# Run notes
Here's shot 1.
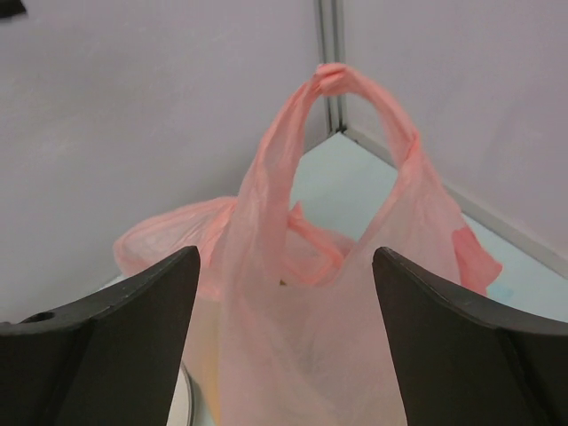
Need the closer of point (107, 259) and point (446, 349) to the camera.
Point (446, 349).
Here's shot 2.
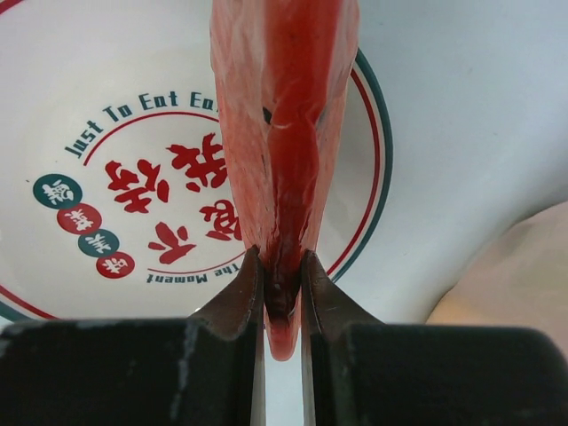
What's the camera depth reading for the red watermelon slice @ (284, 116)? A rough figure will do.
9 cm.
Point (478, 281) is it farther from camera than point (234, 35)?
Yep.
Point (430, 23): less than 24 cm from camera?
Yep.
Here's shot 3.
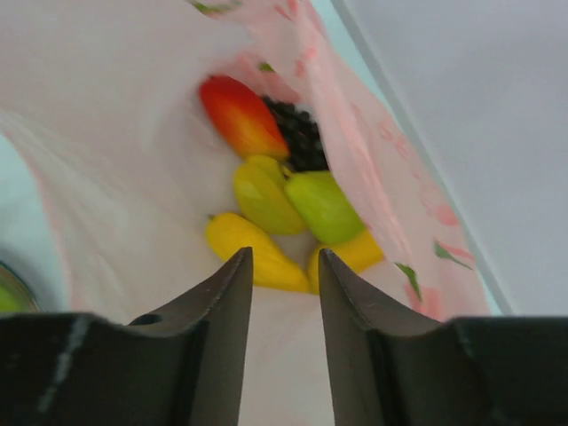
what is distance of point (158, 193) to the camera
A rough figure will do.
36 cm.
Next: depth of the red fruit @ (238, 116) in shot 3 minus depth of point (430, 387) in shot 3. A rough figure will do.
32 cm.
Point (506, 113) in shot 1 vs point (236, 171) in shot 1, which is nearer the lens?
Point (506, 113) in shot 1.
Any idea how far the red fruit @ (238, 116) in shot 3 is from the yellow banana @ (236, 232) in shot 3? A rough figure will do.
12 cm.
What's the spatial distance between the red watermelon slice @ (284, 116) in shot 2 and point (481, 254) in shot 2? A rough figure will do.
25 cm.
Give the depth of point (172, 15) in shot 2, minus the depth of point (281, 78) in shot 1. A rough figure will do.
-43 cm.
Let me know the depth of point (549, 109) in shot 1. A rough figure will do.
35 cm.
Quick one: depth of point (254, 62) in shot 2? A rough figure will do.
9 cm.
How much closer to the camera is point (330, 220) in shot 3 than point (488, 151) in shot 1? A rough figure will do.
9 cm.
